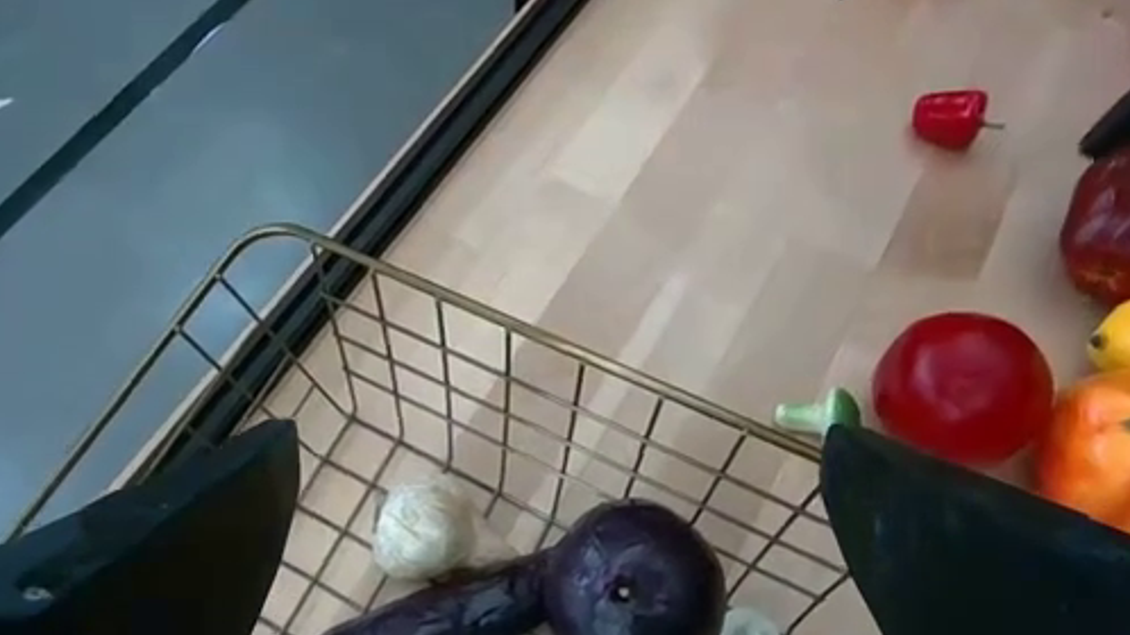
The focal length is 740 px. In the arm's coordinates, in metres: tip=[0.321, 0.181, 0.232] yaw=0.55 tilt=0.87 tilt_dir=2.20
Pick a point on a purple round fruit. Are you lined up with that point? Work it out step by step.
Purple round fruit: pixel (634, 570)
Where the gripper would land, going straight down: (578, 621)
Error right in the picture ≈ 0.022 m
Error up in the picture ≈ 0.016 m
Picture right, in the arm's axes = (cos(yaw), sin(yaw)) = (cos(0.55), sin(0.55)) = (0.853, 0.523)
Picture up, in the arm's axes = (-sin(yaw), cos(yaw)) = (-0.523, 0.853)
Move = error right × picture right + error up × picture up = 0.022 × (0.853, 0.523) + 0.016 × (-0.523, 0.853) = (0.010, 0.025) m
New position = tip + move = (0.321, 0.181) + (0.010, 0.025) = (0.331, 0.206) m
Distance to move = √(0.010² + 0.025²) = 0.027 m
Lined up (within 0.02 m)? 0.027 ≥ 0.02, so no
